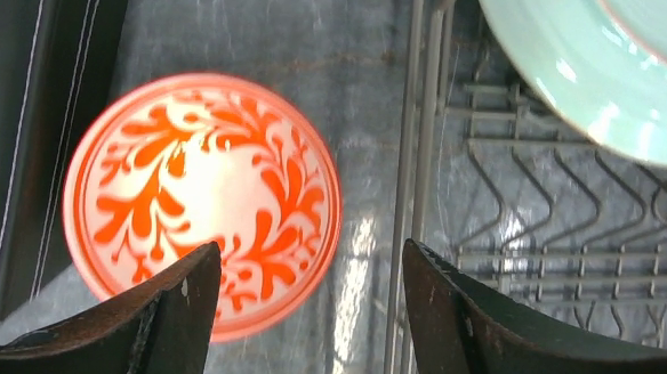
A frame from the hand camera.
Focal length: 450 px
Right or left: which way to slide the gripper toward the plate at (604, 82)?
1. right
2. left
=> 1
Looking down the gripper's axis, how far ahead of the tips is the plate at (604, 82)?
1. 1.4 inches
2. 3.0 inches
3. 0.7 inches
4. 0.3 inches
=> 2
Which direction, left or right, aligns the end effector with the orange-patterned bowl at (199, 159)?
1. left
2. right
=> 1
